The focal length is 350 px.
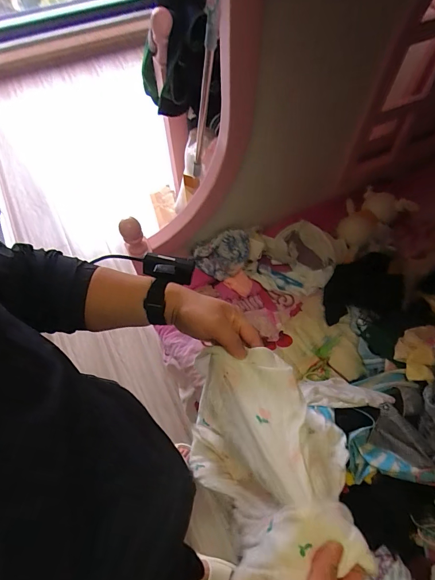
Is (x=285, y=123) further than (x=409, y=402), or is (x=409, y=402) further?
(x=285, y=123)

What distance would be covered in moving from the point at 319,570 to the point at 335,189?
3.509 feet

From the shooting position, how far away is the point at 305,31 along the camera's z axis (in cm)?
62.3

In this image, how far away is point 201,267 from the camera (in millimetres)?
1095

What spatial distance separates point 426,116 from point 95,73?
2016 mm

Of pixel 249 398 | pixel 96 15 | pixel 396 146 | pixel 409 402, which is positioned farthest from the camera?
pixel 96 15

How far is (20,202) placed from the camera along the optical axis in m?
1.873

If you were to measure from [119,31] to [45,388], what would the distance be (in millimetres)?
2473

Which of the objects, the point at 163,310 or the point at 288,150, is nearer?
the point at 163,310

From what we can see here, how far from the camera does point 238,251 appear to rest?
1107mm

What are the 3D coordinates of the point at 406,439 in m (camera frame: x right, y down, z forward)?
(0.410, 0.327, 0.697)

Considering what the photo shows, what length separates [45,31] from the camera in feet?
7.062

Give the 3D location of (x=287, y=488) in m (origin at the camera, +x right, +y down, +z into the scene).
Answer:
(0.067, 0.190, 0.304)

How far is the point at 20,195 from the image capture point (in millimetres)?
1902

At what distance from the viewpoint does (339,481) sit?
14.19 inches

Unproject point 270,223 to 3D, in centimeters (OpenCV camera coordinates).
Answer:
(19.6, -22.9, 127.8)

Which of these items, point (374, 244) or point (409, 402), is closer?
point (409, 402)

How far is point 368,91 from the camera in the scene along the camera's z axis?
77.9 centimetres

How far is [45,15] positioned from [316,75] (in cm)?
203.0

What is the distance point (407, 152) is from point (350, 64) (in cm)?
63.0

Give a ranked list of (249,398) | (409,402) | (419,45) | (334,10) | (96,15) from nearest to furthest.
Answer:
(249,398) → (334,10) → (409,402) → (419,45) → (96,15)

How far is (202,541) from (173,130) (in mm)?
1469

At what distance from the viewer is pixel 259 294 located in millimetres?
1094
